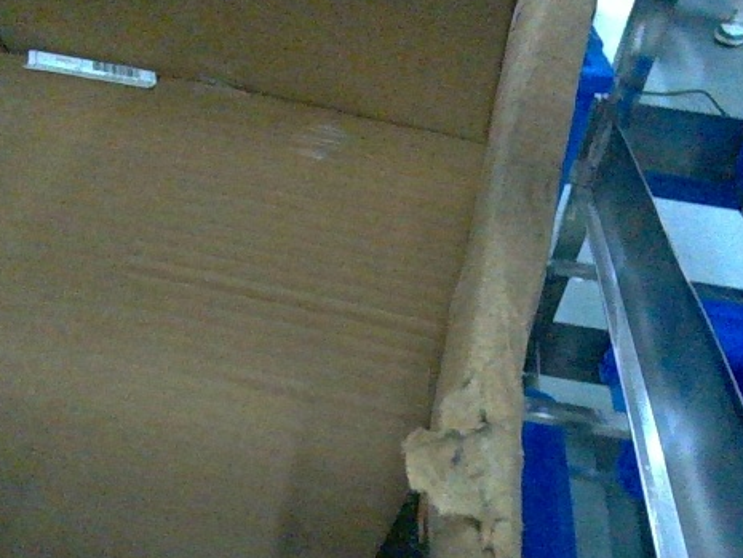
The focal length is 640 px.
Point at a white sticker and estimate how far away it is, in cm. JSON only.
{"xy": [95, 67], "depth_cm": 32.1}
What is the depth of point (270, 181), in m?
0.30
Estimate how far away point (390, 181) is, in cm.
30.3
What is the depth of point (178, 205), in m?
0.29
